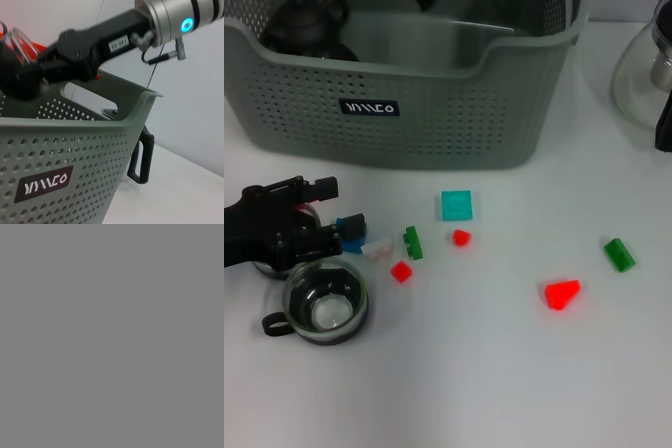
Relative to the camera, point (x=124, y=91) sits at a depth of 413 millimetres.
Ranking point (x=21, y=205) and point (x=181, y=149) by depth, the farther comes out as point (x=181, y=149).
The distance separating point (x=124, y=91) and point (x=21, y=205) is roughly 229 millimetres.
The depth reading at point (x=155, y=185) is 607 millimetres.
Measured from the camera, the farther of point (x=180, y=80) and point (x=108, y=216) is point (x=180, y=80).
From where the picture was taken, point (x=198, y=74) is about 915 millimetres away.
